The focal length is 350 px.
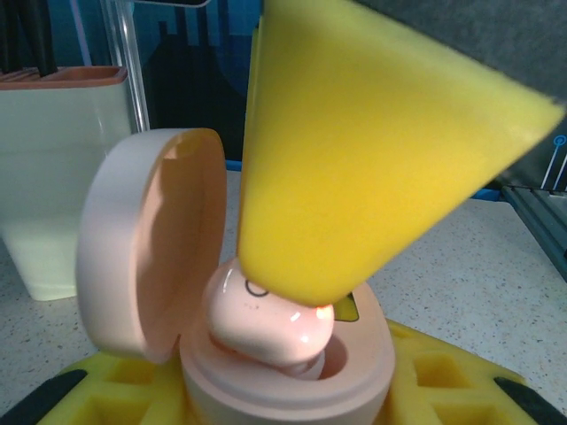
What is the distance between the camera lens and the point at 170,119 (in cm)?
73.3

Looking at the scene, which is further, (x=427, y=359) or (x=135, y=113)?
(x=135, y=113)

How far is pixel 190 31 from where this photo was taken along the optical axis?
2.096 ft

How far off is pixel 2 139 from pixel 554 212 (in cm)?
67.6

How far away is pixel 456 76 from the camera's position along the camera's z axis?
0.113 ft

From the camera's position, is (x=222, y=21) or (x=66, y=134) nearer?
(x=66, y=134)

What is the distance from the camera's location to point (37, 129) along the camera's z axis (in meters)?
0.262

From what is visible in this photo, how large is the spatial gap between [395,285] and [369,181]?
1.147 feet

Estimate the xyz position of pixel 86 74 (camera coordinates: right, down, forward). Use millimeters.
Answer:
(-204, -142, 353)

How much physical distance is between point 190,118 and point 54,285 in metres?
0.475

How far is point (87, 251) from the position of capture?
0.043 metres

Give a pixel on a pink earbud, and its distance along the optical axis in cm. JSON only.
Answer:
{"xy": [267, 323], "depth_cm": 5.3}

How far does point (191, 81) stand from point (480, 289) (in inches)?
24.05

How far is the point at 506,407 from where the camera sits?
2.10 inches

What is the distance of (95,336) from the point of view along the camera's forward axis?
1.89 inches

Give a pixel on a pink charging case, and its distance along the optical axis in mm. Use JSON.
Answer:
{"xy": [267, 393], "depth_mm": 49}

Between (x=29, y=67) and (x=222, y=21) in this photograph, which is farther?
(x=222, y=21)

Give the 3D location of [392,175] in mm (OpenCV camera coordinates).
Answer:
(12, -4, 40)

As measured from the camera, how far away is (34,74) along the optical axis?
0.294 m
